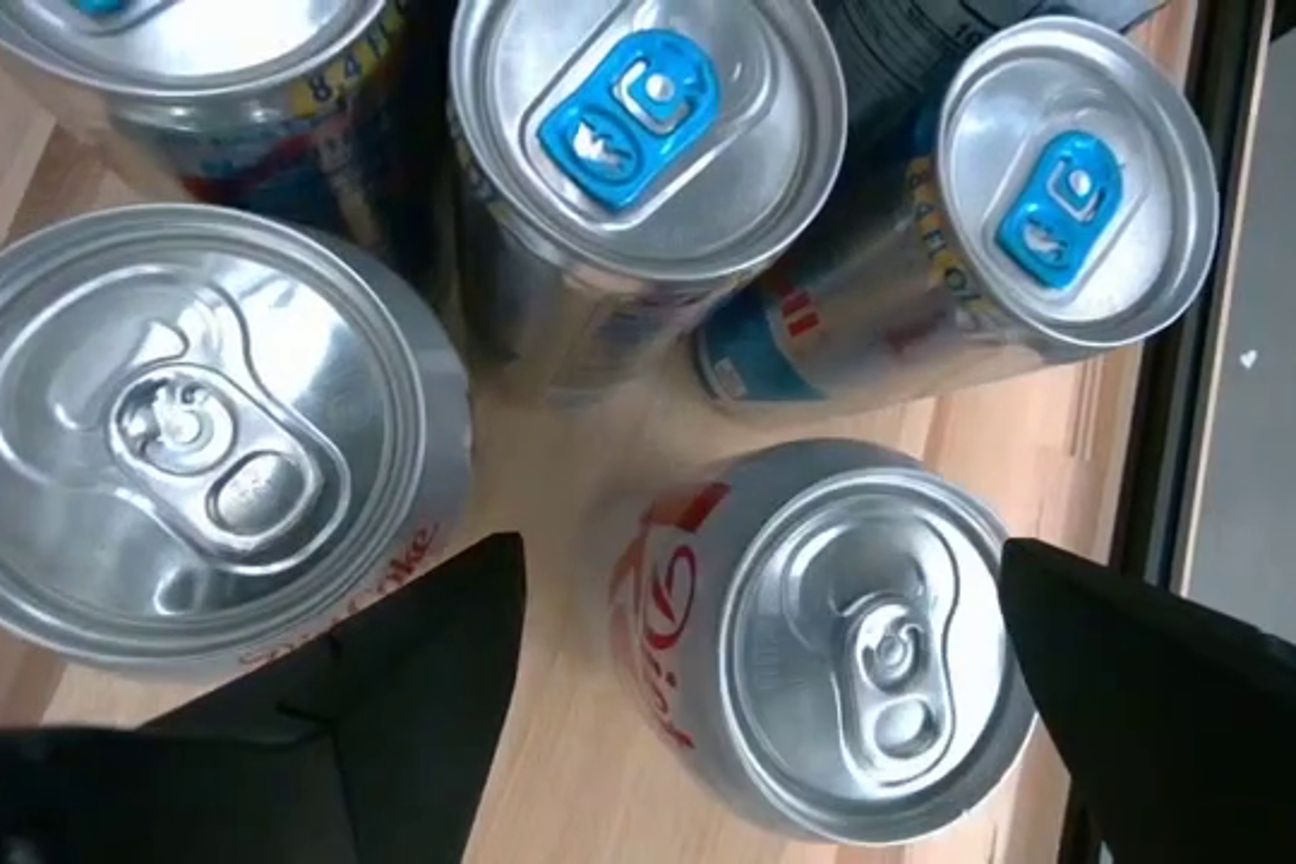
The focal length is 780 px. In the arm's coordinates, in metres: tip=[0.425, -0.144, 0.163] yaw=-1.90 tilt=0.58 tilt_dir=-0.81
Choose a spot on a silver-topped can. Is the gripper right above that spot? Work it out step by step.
Silver-topped can: pixel (253, 104)
Where the gripper would land: (781, 563)
Offset right in the image ≈ -0.070 m
Offset up in the image ≈ 0.052 m
Image right, in the arm's axes = (cos(yaw), sin(yaw)) = (cos(-1.90), sin(-1.90)) = (-0.323, -0.946)
Image up, in the arm's axes = (-sin(yaw), cos(yaw)) = (0.946, -0.323)
Move = offset right * image right + offset up * image up = -0.070 * (-0.323, -0.946) + 0.052 * (0.946, -0.323) = (0.072, 0.049) m
Goal = tip + move = (0.425, -0.144) + (0.072, 0.049) = (0.497, -0.095) m
Distance to move = sqrt(0.072^2 + 0.049^2) = 0.087 m
Lined up (within 0.02 m)? 0.087 >= 0.02, so no
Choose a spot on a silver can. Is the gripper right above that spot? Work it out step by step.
Silver can: pixel (200, 392)
Where the gripper would land: (781, 563)
Offset right in the image ≈ -0.074 m
Offset up in the image ≈ 0.019 m
Image right, in the arm's axes = (cos(yaw), sin(yaw)) = (cos(-1.90), sin(-1.90)) = (-0.323, -0.946)
Image up, in the arm's axes = (-sin(yaw), cos(yaw)) = (0.946, -0.323)
Move = offset right * image right + offset up * image up = -0.074 * (-0.323, -0.946) + 0.019 * (0.946, -0.323) = (0.042, 0.064) m
Goal = tip + move = (0.425, -0.144) + (0.042, 0.064) = (0.467, -0.080) m
Distance to move = sqrt(0.042^2 + 0.064^2) = 0.077 m
Lined up (within 0.02 m)? 0.077 >= 0.02, so no
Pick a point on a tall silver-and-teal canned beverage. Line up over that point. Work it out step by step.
Tall silver-and-teal canned beverage: pixel (1006, 250)
Where the gripper would land: (781, 563)
Offset right in the image ≈ 0.031 m
Offset up in the image ≈ 0.045 m
Image right, in the arm's axes = (cos(yaw), sin(yaw)) = (cos(-1.90), sin(-1.90)) = (-0.323, -0.946)
Image up, in the arm's axes = (-sin(yaw), cos(yaw)) = (0.946, -0.323)
Move = offset right * image right + offset up * image up = 0.031 * (-0.323, -0.946) + 0.045 * (0.946, -0.323) = (0.033, -0.044) m
Goal = tip + move = (0.425, -0.144) + (0.033, -0.044) = (0.458, -0.188) m
Distance to move = sqrt(0.033^2 + (-0.044)^2) = 0.055 m
Already lined up (within 0.02 m)? 0.055 >= 0.02, so no
